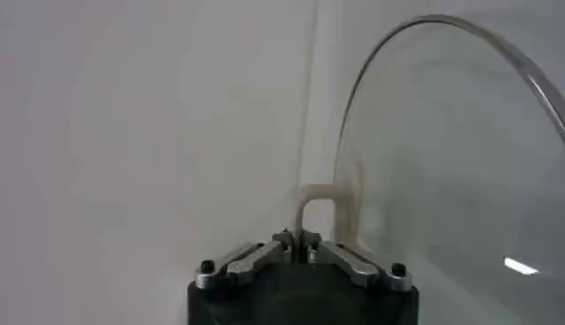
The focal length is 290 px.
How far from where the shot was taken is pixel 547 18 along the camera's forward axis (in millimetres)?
131

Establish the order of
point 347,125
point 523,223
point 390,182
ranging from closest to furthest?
point 523,223
point 390,182
point 347,125

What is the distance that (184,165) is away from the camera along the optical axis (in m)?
0.579

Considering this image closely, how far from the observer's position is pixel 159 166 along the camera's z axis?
1.888ft

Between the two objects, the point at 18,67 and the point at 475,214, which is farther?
the point at 18,67

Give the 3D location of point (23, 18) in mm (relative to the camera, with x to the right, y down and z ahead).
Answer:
(-438, -246, 495)

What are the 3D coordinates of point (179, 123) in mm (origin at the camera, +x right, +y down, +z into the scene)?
(-194, -76, 559)

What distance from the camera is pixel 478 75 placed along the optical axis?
0.168m

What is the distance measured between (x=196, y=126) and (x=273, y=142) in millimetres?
152

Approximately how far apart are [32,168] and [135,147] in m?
0.201

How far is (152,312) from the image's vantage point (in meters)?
0.656

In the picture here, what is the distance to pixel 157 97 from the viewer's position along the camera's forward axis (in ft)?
1.784

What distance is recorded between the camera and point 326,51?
0.464m

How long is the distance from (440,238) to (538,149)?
8.3 centimetres

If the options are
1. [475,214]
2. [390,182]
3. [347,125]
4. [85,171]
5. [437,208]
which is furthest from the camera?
[85,171]

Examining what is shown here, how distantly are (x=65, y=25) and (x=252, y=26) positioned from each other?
1.058 feet

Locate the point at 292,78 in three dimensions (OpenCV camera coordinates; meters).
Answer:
(0.023, -0.162, 0.556)

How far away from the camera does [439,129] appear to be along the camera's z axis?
198mm

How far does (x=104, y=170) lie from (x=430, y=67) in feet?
1.917

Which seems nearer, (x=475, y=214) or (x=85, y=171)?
(x=475, y=214)

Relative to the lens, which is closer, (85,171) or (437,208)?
(437,208)

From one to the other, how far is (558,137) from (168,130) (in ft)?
1.811

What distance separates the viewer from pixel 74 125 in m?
0.543
